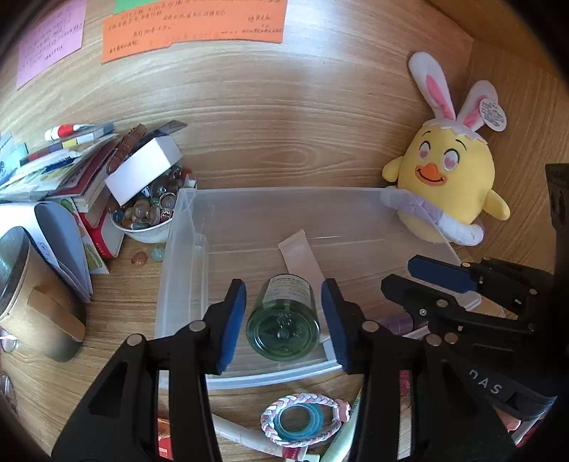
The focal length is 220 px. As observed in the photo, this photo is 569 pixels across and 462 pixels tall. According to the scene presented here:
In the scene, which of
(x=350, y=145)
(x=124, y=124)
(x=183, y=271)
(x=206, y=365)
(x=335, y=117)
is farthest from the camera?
(x=350, y=145)

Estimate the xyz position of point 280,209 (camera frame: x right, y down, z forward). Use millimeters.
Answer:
(-4, -21, 218)

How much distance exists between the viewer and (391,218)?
265 millimetres

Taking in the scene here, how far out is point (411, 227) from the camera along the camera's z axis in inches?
10.40

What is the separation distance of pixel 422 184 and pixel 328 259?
0.157 metres

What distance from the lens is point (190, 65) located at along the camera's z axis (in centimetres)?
16.9

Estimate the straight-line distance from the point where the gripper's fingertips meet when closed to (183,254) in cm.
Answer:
9.1

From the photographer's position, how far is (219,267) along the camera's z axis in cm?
22.0

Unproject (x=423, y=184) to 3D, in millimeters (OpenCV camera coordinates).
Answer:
(178, -58, 236)

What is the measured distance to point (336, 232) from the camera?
26.1 cm

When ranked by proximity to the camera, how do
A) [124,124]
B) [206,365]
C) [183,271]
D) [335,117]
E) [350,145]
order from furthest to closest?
1. [350,145]
2. [335,117]
3. [124,124]
4. [183,271]
5. [206,365]

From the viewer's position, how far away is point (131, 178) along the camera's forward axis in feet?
0.554

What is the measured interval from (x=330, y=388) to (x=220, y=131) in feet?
0.957

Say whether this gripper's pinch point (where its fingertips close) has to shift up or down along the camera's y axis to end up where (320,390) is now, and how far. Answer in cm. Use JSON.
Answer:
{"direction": "down", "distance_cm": 9.9}

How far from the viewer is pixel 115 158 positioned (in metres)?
0.143

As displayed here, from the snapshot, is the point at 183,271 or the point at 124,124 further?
the point at 124,124

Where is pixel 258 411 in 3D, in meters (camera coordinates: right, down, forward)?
(-0.021, 0.144, 0.128)

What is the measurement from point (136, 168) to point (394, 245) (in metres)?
0.318

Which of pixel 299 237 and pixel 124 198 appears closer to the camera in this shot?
pixel 124 198

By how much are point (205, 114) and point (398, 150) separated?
29.6 cm

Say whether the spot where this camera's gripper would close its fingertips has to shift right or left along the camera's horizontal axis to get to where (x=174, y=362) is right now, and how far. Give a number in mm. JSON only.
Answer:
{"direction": "left", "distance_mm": 36}

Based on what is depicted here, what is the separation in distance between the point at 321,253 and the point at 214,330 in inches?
7.26

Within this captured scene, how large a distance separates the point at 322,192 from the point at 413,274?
11.6 centimetres

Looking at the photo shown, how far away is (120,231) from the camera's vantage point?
0.689 ft

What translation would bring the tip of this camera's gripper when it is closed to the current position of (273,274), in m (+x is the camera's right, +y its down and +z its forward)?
(-0.011, 0.011, 0.091)

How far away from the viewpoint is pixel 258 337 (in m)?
0.109
